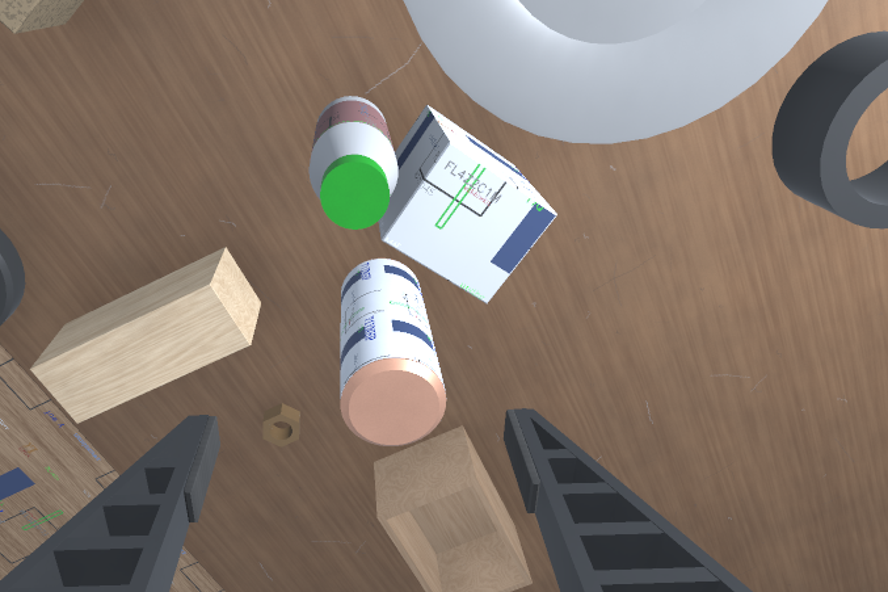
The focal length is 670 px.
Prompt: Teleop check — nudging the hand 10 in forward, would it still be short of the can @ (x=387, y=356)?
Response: no

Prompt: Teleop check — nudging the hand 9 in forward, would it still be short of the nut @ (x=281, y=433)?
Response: yes

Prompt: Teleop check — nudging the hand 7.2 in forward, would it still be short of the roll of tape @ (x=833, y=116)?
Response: yes

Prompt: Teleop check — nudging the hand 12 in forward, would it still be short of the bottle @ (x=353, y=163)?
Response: no

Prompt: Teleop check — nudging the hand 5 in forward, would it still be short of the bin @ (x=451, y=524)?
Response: yes

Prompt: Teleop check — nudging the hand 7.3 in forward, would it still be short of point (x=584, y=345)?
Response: yes

